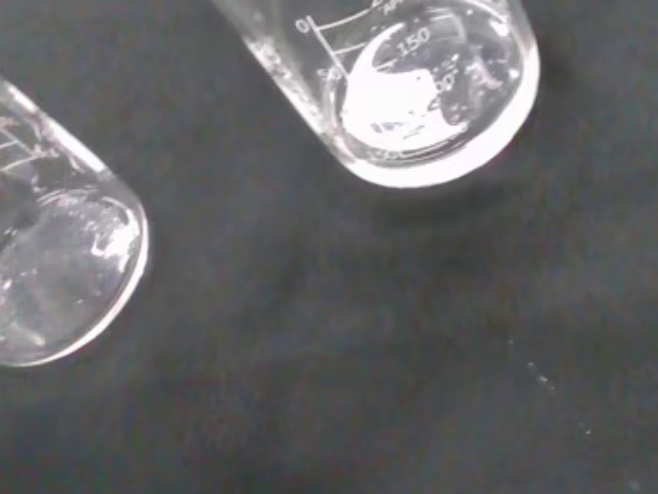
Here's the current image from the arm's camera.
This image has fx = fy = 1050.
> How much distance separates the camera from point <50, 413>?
Approximately 11.4 inches.
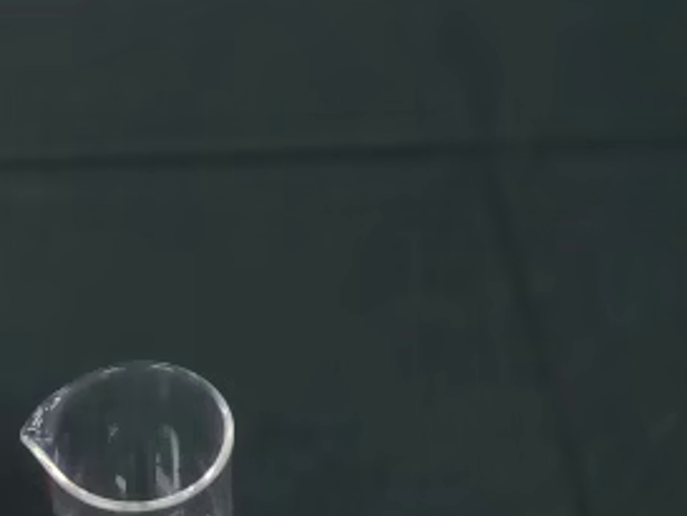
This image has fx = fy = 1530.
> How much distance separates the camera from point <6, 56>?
Approximately 34.0 inches.
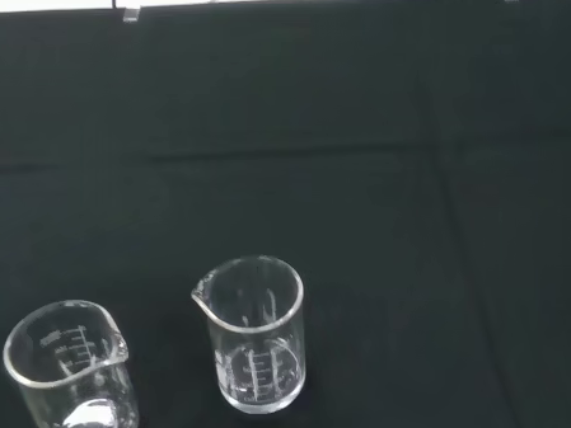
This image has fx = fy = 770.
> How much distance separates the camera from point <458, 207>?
Approximately 27.9 inches.
